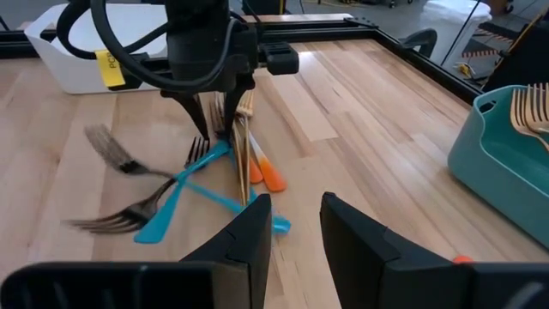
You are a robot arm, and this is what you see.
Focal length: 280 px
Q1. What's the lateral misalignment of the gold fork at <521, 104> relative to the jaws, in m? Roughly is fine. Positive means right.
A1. 0.27

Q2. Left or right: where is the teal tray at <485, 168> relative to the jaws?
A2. right

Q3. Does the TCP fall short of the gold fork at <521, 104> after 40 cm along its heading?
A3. No

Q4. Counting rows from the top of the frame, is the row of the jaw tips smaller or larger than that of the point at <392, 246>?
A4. Smaller

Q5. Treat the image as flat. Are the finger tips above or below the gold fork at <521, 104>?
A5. Below

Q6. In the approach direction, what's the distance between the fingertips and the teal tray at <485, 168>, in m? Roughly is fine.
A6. 0.15

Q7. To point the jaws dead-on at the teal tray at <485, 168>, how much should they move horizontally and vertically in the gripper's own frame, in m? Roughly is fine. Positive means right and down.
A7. (0.20, 0.05)

